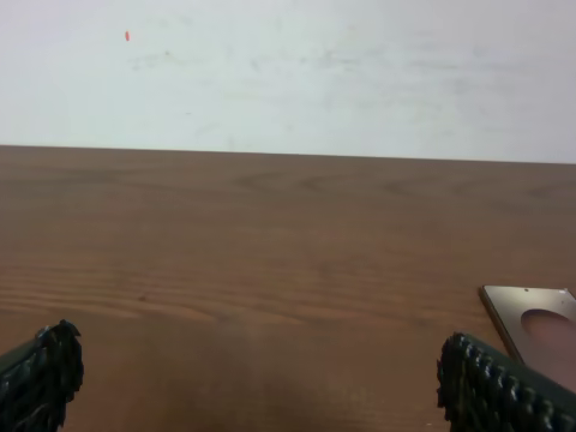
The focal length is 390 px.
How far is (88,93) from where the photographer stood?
55.0 cm

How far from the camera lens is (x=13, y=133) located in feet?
1.897

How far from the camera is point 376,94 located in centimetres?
56.3

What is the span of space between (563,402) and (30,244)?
0.447 meters

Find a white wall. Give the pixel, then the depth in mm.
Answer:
[261,72], 543 mm

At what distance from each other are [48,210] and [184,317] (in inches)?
9.77

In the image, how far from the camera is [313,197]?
0.498m

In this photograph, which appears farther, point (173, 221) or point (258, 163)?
point (258, 163)

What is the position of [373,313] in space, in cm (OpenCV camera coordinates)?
(7.2, 8.3, 33.6)

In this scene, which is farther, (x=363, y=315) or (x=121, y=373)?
(x=363, y=315)

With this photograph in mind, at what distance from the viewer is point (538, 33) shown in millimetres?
527

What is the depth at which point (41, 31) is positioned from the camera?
50.6 cm

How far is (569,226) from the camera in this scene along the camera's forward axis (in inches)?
18.67

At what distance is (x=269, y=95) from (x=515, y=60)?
13.26 inches

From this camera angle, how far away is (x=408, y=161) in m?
0.607

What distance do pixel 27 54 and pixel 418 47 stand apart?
1.773 feet

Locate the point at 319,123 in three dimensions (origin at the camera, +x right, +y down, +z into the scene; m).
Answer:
(0.046, -0.138, 0.583)

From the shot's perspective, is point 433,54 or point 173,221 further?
point 433,54
